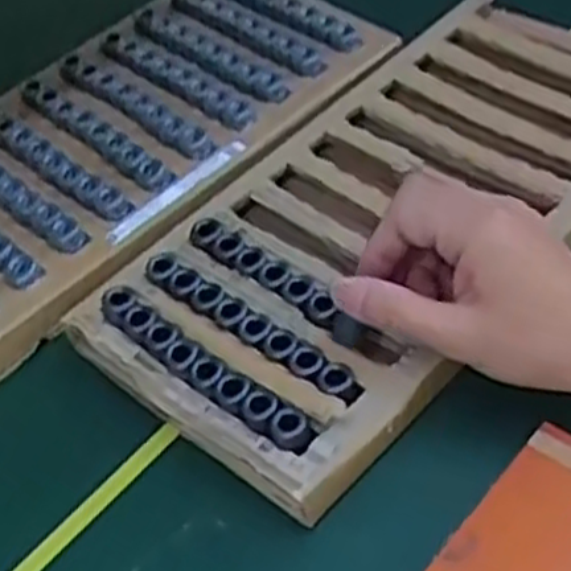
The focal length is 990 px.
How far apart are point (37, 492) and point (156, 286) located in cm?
12.0

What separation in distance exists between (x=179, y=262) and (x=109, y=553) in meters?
0.158

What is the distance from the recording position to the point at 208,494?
0.465 m

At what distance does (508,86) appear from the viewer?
602mm

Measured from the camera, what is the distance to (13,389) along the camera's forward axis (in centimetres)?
53.5

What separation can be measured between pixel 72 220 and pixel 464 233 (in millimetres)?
241

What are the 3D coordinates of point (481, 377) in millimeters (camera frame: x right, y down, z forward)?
(89, 42, 443)

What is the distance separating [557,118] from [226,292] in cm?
22.7

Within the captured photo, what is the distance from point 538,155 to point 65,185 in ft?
0.895

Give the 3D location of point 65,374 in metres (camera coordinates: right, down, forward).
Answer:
(-0.116, 0.048, 0.532)

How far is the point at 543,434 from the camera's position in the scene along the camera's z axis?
0.438m

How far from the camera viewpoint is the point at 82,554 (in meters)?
0.454

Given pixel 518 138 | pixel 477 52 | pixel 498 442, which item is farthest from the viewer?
pixel 477 52

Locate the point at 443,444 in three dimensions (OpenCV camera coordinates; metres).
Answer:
(0.073, 0.073, 0.447)

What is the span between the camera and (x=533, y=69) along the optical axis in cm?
60.9

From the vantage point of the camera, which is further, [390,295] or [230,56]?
[230,56]

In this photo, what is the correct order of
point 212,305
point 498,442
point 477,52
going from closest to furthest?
point 498,442 < point 212,305 < point 477,52

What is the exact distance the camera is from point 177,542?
450 mm

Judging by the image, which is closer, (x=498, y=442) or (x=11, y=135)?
(x=498, y=442)

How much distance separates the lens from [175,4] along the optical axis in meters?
0.710

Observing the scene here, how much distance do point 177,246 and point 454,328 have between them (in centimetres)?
17.6

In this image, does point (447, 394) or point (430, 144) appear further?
point (430, 144)

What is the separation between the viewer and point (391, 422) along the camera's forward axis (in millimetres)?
447
